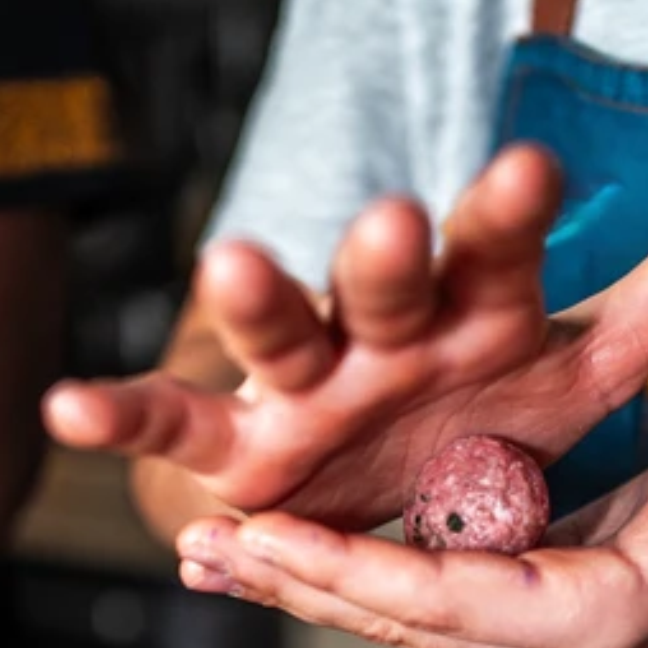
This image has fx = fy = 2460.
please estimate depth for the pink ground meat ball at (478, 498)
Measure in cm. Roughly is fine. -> 63
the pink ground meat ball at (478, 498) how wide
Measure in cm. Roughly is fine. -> 4
